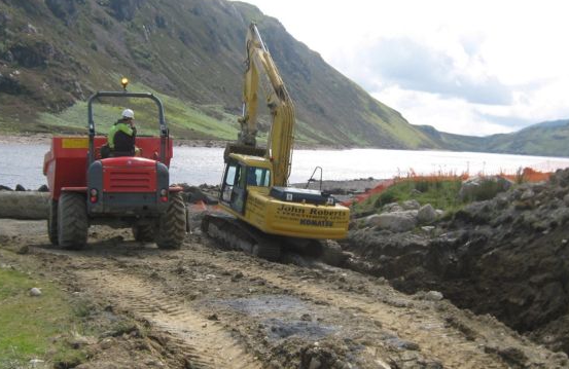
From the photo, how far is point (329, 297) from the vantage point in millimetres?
11499

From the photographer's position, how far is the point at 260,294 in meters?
11.1

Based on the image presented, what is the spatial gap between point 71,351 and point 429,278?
1225 cm

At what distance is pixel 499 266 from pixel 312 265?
428cm

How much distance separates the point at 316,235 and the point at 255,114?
5677 mm

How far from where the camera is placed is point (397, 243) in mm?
19856

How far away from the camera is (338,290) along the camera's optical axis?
12230mm

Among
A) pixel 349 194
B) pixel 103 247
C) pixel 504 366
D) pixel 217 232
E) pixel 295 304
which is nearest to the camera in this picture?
pixel 504 366

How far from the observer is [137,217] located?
52.7 ft

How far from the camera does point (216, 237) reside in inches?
787

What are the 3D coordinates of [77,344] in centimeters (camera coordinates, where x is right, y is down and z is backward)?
(-212, 165, -764)

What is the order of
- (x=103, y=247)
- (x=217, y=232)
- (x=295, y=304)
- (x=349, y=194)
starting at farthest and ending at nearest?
(x=349, y=194)
(x=217, y=232)
(x=103, y=247)
(x=295, y=304)

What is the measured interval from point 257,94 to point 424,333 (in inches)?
516

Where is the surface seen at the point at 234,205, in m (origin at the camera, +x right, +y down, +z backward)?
(-1.30, 0.53, -19.32)

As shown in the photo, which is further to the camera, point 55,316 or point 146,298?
point 146,298

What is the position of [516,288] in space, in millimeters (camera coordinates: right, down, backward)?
(4942, 2220, -16111)

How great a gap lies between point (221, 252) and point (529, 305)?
6488mm

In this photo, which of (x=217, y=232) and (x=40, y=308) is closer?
(x=40, y=308)

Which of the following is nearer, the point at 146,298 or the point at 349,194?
the point at 146,298

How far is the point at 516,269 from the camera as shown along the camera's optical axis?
16.6 metres

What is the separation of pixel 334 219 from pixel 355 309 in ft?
22.8

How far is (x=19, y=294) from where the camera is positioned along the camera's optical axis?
10.4m

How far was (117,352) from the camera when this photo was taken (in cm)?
762
